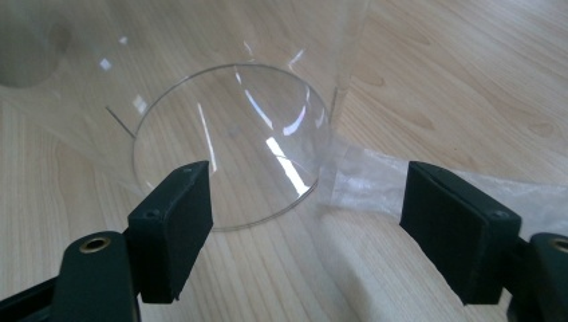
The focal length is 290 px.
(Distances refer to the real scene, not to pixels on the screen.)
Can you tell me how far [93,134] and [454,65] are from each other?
0.925ft

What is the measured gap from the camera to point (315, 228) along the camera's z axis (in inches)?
6.48

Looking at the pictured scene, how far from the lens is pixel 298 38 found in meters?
0.259

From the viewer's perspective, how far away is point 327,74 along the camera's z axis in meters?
0.231

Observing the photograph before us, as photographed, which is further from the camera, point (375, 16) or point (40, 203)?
point (375, 16)

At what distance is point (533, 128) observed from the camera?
191 mm

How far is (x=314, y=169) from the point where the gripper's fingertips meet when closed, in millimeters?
74

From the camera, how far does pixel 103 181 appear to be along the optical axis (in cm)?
19.1

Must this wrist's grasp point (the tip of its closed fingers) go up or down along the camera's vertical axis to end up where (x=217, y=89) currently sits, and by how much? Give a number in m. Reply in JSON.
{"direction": "up", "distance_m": 0.063}

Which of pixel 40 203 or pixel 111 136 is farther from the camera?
pixel 111 136

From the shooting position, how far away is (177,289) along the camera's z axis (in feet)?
0.236

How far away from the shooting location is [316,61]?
240mm

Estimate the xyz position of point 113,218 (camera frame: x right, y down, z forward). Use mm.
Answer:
(-104, 35, 177)

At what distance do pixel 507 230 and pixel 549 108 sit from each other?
196 millimetres

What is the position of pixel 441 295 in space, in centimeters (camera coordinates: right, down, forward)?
(7.8, 6.6, 14.2)

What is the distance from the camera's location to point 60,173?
0.648ft

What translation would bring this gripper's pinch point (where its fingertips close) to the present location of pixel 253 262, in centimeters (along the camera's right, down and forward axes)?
(-2.5, 4.8, 4.5)

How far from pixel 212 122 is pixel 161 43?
11.6 cm

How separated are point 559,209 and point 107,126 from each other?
29.6cm

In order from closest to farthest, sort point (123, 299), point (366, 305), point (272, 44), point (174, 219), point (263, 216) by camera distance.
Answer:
point (123, 299) < point (174, 219) < point (366, 305) < point (263, 216) < point (272, 44)

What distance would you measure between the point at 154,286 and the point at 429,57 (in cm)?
25.0

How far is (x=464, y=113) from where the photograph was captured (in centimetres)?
20.1

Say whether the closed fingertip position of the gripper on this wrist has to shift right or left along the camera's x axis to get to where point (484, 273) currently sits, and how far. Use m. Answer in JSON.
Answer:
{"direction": "right", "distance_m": 0.039}

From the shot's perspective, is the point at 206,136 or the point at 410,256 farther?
the point at 206,136

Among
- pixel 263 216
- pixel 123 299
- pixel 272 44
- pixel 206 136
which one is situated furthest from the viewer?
pixel 272 44

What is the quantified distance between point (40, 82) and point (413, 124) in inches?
12.13

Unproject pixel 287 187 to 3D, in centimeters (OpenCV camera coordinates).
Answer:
(0.3, 1.6, 18.0)
